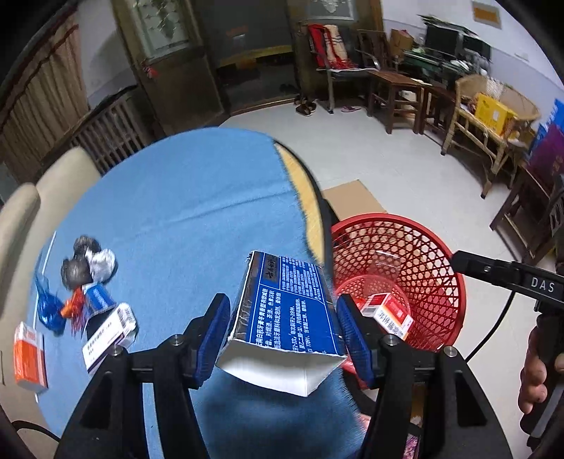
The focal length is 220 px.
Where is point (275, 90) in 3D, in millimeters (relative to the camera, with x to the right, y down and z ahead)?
(-77, -1860, 2192)

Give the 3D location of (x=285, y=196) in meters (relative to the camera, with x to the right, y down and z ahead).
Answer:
(0.005, -0.063, 0.293)

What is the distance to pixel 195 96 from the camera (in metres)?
1.603

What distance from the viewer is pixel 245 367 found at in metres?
0.089

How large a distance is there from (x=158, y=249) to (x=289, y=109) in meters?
2.238

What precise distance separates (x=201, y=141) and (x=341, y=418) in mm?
584

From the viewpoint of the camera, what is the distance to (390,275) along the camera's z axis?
36.9cm

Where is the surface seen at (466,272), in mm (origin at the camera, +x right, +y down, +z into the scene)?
(152, 24, 128)

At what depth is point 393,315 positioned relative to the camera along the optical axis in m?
0.275

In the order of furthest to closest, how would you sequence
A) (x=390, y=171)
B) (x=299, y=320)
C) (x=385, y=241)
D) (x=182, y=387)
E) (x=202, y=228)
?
1. (x=390, y=171)
2. (x=385, y=241)
3. (x=202, y=228)
4. (x=299, y=320)
5. (x=182, y=387)

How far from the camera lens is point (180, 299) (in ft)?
0.743

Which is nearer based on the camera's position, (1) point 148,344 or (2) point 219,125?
(1) point 148,344

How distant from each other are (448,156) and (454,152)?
5.49 inches

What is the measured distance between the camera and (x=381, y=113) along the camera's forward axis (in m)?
1.695

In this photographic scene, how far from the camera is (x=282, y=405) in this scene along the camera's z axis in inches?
5.95

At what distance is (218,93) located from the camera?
1.859m

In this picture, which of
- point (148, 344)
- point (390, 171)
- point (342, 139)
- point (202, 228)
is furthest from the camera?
point (342, 139)

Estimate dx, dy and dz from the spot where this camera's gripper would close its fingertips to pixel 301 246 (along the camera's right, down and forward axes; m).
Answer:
(0.023, -0.031, 0.110)

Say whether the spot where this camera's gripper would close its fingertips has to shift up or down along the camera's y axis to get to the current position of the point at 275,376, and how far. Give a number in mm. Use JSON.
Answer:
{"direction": "down", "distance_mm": 29}

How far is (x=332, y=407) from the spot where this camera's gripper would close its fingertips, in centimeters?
13.0

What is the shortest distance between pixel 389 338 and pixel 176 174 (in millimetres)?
449

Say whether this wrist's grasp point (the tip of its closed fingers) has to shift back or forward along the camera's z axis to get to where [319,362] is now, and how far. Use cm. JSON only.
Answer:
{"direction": "back", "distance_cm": 4.3}

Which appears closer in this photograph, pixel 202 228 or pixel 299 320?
pixel 299 320

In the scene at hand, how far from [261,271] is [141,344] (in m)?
0.199

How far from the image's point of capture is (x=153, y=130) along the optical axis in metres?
1.626

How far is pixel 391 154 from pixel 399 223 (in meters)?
1.287
